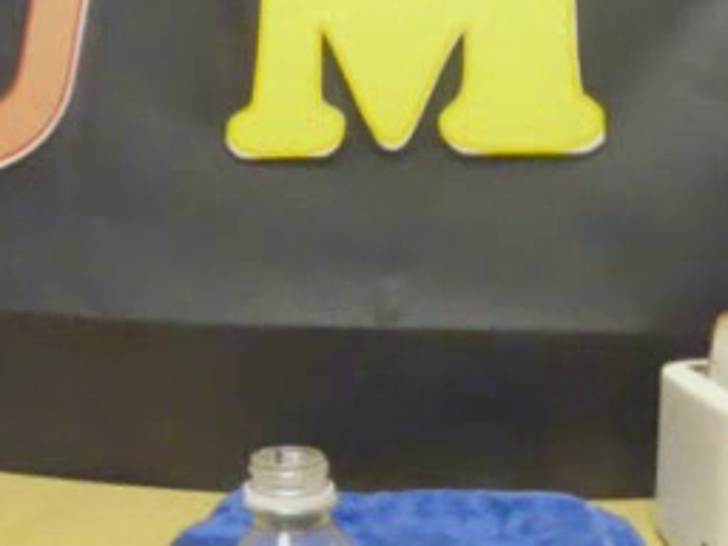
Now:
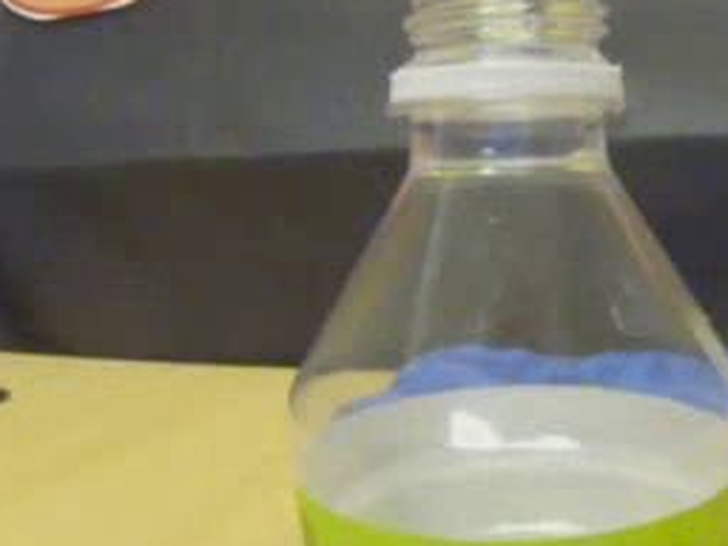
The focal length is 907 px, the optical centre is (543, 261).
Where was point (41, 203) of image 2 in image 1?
out of view
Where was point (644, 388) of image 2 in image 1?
out of view
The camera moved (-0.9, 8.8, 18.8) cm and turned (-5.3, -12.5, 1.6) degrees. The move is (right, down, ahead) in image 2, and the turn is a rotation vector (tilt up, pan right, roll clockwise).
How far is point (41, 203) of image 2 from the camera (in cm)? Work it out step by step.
Same point in image 1: out of view, so can't triangulate
Depth ≈ 78.2 cm
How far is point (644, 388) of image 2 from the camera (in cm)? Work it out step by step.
Same point in image 1: out of view, so can't triangulate
Depth ≈ 10.7 cm
